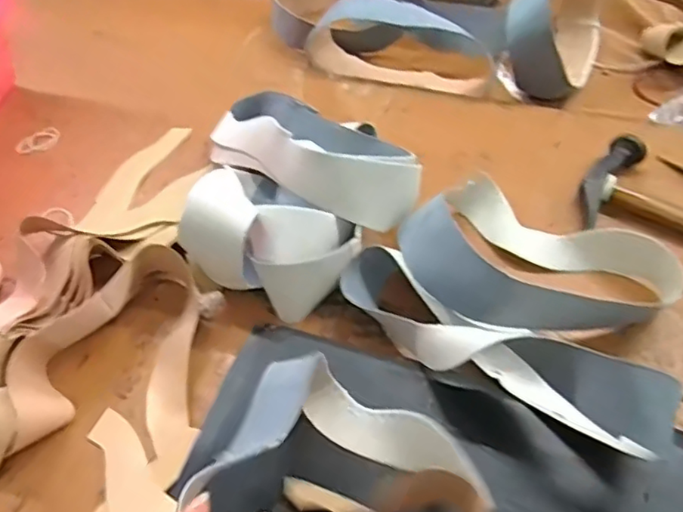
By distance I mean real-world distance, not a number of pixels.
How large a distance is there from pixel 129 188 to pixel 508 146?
0.413 m

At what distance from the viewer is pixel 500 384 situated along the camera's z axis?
441 millimetres

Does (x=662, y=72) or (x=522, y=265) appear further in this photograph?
(x=662, y=72)

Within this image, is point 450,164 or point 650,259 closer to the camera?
point 650,259

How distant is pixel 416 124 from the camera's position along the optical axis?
0.679 meters

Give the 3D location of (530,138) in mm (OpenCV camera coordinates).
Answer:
(203, -127, 651)

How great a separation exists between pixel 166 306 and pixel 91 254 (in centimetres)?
8.1

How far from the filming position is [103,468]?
42.0cm

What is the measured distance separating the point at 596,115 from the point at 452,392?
414 mm

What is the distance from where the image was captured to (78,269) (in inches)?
19.85

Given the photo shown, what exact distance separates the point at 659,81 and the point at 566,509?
57.0 cm

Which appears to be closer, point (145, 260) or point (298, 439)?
point (298, 439)

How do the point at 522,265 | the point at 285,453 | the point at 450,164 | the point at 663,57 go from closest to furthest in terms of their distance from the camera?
the point at 285,453 → the point at 522,265 → the point at 450,164 → the point at 663,57

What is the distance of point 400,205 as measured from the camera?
52.5cm

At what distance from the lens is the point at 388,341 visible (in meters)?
0.489

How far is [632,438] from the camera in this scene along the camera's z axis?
1.183 ft

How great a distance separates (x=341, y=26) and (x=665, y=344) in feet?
1.786

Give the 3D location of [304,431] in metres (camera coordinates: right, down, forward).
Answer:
(-0.026, 0.124, 0.413)

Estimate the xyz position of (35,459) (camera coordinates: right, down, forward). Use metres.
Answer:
(-0.232, 0.155, 0.429)

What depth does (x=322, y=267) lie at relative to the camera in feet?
1.606

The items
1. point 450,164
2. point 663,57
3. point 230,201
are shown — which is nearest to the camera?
point 230,201

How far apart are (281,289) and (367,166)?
12.8 cm

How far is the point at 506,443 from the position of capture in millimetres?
413
